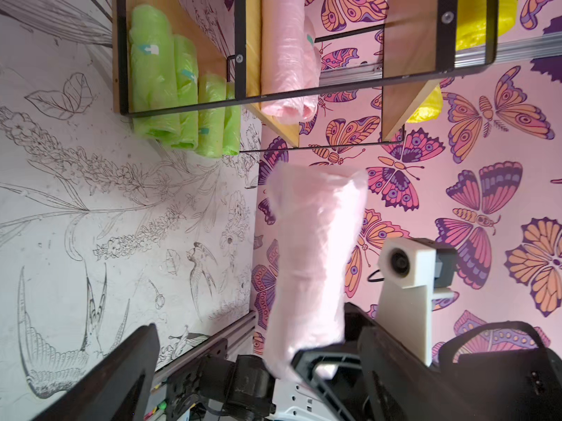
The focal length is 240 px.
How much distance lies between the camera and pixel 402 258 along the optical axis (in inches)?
7.91

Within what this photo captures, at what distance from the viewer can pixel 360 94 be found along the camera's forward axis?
2.604ft

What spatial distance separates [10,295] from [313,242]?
0.260 metres

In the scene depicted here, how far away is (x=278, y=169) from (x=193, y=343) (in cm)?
43.2

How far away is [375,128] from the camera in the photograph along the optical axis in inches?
30.14

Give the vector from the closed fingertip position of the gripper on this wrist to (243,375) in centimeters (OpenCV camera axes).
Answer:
(-5.9, 22.0, 31.5)

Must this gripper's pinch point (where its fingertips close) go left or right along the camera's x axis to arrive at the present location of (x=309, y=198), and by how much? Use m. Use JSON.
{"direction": "right", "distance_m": 0.023}

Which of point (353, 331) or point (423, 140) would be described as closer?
point (353, 331)

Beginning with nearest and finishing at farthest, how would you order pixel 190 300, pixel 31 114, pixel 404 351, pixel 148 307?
1. pixel 404 351
2. pixel 31 114
3. pixel 148 307
4. pixel 190 300

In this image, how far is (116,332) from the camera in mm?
285

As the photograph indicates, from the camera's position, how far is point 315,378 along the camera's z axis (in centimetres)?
15.9

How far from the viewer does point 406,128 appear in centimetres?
74.1

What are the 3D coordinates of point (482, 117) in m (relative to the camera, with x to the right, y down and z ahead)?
(0.549, -0.240, 0.695)

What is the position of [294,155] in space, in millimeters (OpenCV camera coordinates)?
(42, -178, 817)

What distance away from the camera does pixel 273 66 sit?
262mm

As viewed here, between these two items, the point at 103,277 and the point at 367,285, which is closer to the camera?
the point at 103,277

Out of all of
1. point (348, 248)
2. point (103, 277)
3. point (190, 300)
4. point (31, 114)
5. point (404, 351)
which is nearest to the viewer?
point (404, 351)

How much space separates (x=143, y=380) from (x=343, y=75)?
2.914 ft

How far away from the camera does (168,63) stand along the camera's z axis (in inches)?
11.01

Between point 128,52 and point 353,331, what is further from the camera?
point 128,52

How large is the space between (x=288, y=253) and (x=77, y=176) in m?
0.246

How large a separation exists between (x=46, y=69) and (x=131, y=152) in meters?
0.112

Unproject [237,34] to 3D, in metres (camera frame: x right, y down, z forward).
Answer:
(-0.043, -0.162, 0.227)

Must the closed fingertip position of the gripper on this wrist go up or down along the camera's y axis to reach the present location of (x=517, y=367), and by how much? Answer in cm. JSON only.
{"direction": "down", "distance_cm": 6.2}

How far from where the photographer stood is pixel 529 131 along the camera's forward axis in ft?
2.178

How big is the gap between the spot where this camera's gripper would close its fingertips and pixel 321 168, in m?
0.083

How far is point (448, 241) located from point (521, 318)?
0.210m
